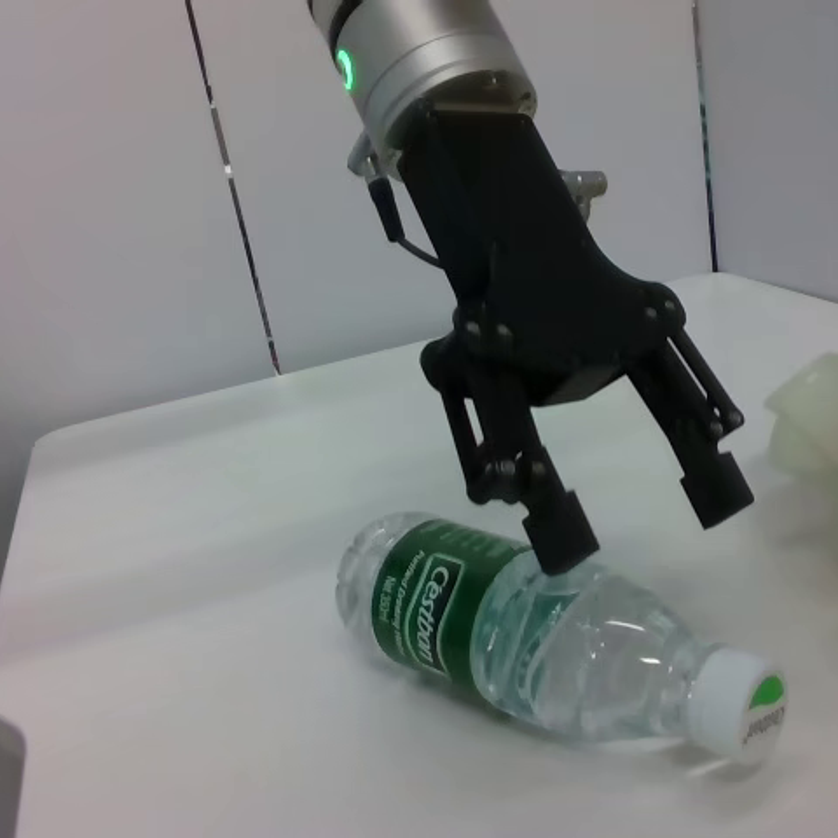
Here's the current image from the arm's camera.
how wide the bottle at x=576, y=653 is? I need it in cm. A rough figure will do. 6 centimeters
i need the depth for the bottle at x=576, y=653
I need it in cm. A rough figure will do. 34 centimeters
